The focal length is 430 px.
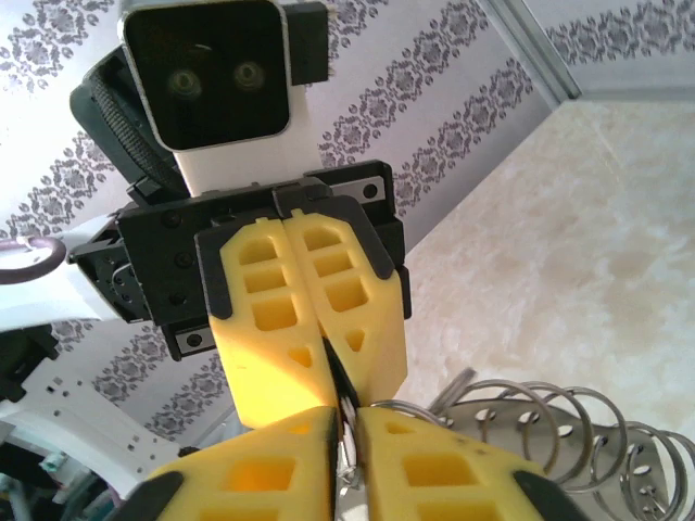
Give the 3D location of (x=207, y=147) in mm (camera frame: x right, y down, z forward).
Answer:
(-47, -40, 143)

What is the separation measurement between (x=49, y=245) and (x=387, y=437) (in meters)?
0.293

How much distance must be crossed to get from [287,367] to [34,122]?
74.0cm

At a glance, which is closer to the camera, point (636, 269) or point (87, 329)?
point (636, 269)

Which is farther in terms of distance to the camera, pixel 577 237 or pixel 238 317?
pixel 577 237

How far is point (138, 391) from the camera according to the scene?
823 millimetres

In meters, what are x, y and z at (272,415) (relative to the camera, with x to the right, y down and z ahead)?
(-0.019, 0.038, 0.107)

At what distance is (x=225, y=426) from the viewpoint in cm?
82.0

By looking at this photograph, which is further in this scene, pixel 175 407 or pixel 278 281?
pixel 175 407

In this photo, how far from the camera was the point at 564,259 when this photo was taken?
461mm

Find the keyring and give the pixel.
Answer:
(543, 418)

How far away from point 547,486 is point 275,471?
41 mm

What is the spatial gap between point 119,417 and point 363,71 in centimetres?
58.8

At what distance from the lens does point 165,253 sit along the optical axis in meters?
0.147

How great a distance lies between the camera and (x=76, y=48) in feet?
1.986

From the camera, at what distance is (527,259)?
0.505 m

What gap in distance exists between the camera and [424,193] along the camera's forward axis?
0.762 metres

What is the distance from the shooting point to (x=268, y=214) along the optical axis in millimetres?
146
